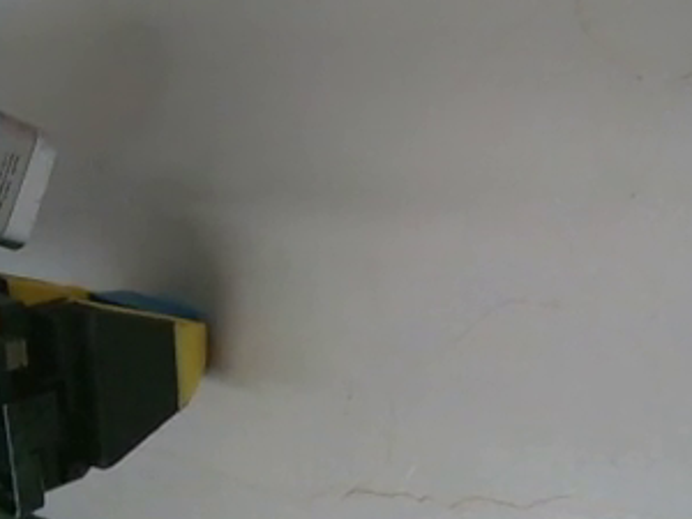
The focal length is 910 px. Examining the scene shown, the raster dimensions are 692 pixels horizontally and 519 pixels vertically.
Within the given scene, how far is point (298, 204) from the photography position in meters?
0.361

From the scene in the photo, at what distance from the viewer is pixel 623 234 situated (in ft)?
0.876

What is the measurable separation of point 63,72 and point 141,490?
8.18 inches

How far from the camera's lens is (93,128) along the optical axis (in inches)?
17.91

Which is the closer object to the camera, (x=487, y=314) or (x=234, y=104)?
(x=487, y=314)

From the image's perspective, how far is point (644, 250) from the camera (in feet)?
0.860

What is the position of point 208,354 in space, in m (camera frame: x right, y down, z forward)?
(-0.057, 0.041, 0.394)

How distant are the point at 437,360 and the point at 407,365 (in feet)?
0.044

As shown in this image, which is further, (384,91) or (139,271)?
(139,271)

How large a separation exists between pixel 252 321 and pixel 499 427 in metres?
0.124

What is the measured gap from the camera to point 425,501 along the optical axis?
1.033ft

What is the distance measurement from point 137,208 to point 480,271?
19.0 centimetres

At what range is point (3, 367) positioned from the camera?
0.302m

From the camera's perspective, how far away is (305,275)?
1.172ft

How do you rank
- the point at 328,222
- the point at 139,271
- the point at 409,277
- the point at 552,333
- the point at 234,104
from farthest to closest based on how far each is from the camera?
the point at 139,271 > the point at 234,104 > the point at 328,222 > the point at 409,277 > the point at 552,333

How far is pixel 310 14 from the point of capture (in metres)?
0.360

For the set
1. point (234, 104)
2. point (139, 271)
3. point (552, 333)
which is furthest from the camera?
point (139, 271)

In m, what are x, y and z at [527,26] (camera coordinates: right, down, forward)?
(0.059, -0.075, 0.293)

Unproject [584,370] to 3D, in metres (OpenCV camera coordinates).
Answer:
(0.074, 0.035, 0.275)

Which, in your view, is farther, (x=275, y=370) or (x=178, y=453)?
(x=178, y=453)

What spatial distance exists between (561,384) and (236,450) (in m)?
0.157

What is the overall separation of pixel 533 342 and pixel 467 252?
4.0cm

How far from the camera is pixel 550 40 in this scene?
0.287 metres
